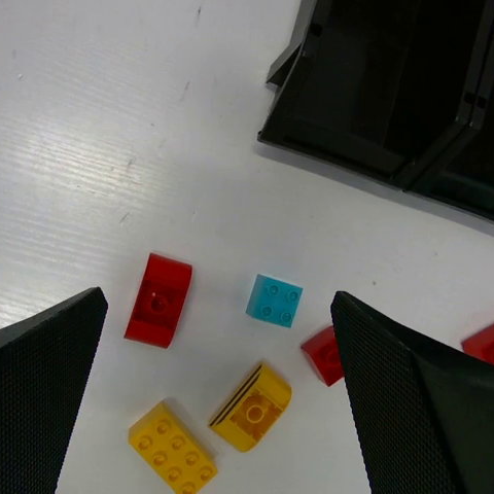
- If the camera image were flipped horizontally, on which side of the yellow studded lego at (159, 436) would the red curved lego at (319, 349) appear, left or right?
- left
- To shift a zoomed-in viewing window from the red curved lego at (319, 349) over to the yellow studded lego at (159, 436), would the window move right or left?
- left
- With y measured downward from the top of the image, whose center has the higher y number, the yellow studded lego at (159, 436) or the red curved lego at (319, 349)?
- the yellow studded lego
